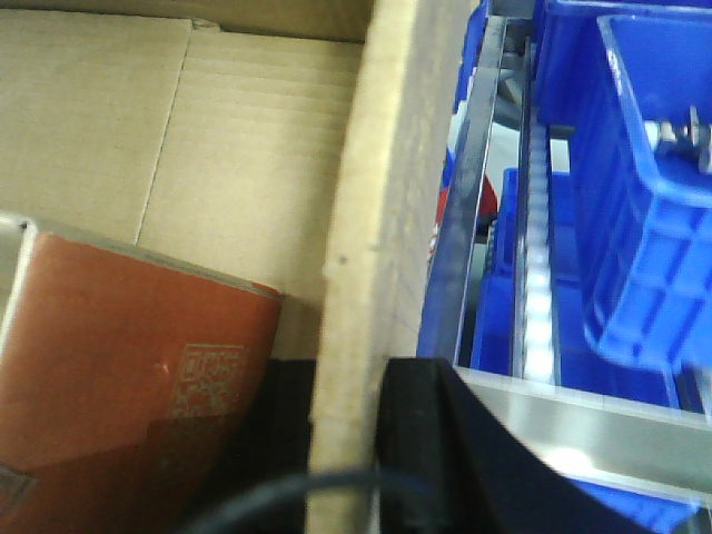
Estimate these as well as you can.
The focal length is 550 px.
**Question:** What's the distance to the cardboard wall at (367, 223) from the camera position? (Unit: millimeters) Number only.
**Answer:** 77

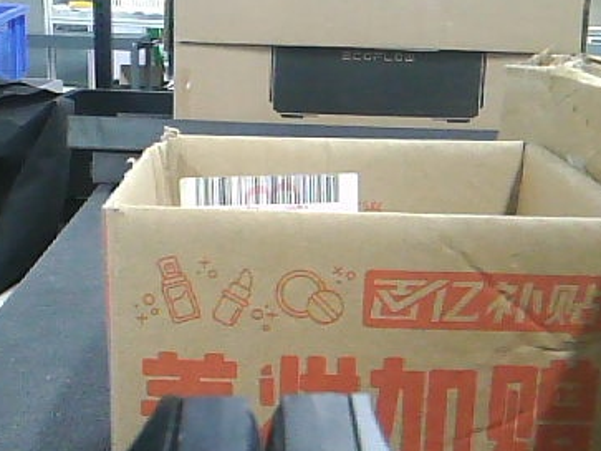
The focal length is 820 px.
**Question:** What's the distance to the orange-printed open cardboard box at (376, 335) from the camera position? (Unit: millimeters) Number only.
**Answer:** 318

